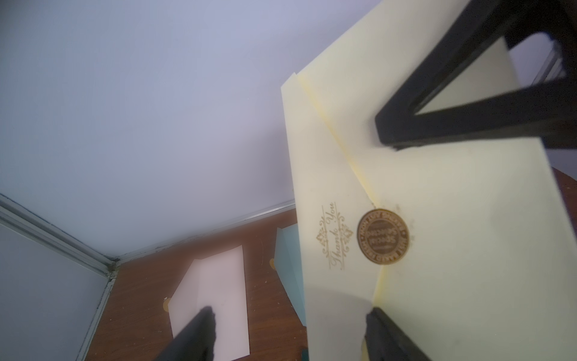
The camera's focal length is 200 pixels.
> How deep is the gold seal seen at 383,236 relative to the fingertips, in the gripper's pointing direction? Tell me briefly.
Around 1.3 centimeters to go.
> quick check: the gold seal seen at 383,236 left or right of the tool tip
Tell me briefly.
Right.
